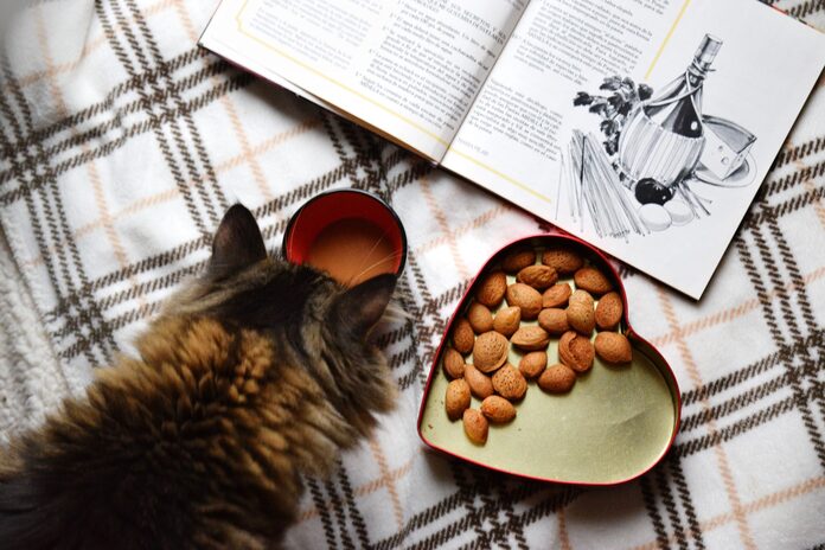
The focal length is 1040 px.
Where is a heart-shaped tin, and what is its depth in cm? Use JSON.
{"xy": [575, 417], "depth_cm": 73.6}
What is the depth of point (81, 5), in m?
0.782
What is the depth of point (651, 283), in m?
0.764
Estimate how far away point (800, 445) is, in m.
0.752
